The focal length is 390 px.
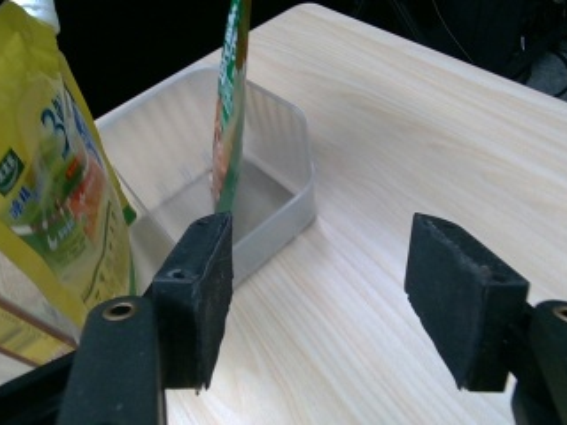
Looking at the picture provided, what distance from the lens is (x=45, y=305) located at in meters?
0.217

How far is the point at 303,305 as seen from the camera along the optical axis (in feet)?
0.889

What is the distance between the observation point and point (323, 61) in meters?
0.448

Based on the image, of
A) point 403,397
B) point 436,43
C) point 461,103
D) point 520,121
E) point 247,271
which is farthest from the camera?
point 436,43

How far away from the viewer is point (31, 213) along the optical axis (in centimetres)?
15.9

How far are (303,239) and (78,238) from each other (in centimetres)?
16.2

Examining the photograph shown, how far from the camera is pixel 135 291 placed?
297mm

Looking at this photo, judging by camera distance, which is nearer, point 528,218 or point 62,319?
point 62,319

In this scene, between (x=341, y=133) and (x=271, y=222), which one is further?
(x=341, y=133)

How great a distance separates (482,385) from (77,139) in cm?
22.0

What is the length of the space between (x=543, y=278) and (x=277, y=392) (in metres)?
0.186

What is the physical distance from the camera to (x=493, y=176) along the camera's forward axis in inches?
12.00

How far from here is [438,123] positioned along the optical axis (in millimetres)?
352

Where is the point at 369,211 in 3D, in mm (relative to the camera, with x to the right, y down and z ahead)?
(69, -1, 308)

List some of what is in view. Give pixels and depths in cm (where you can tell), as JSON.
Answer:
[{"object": "green packet", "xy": [229, 107]}, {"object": "tub", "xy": [280, 190], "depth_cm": 33.9}, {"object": "pouch", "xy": [32, 169], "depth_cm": 16.3}]

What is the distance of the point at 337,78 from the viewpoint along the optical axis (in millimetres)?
423

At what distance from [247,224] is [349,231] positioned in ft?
0.283

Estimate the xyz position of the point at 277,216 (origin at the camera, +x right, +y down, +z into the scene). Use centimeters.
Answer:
(-0.4, 0.3, 26.3)
